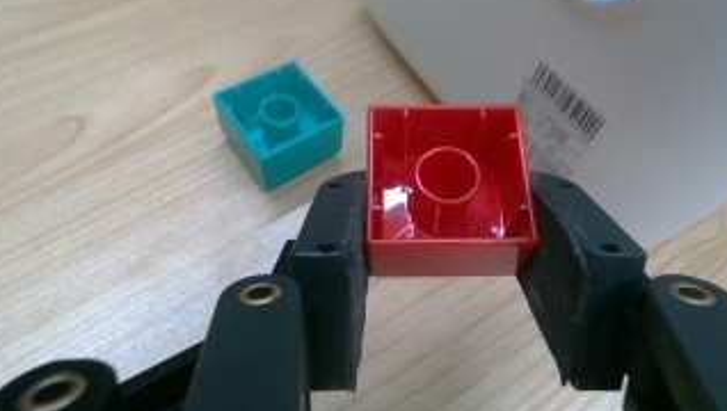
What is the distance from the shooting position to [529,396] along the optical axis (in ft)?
0.488

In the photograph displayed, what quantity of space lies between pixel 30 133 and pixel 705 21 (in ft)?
0.661

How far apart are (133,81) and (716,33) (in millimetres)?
188

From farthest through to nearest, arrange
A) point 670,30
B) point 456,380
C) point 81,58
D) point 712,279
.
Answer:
point 81,58 > point 712,279 > point 456,380 > point 670,30

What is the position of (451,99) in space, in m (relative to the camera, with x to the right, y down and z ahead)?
(0.032, -0.039, 0.179)

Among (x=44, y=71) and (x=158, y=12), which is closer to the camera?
(x=44, y=71)

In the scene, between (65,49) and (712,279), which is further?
(65,49)

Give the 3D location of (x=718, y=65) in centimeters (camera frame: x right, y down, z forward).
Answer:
(7.0, -2.8, 9.1)

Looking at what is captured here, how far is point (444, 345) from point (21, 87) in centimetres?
17.6

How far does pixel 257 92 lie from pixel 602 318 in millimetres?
137

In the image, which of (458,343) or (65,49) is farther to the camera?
(65,49)

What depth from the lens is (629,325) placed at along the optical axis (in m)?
0.068

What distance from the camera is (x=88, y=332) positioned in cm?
14.8

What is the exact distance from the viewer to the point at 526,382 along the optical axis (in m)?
0.151

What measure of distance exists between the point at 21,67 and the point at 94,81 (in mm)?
27

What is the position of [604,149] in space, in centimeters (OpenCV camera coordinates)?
(6.3, -1.5, 12.5)

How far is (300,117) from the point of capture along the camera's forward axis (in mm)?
179

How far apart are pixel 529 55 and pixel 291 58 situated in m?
0.108

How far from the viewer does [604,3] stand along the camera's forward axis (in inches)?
4.07

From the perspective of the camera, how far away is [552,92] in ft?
0.428

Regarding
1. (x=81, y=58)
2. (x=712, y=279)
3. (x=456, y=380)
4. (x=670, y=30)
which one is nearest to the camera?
(x=670, y=30)

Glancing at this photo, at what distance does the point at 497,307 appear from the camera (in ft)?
0.531

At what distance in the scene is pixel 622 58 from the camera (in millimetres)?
107
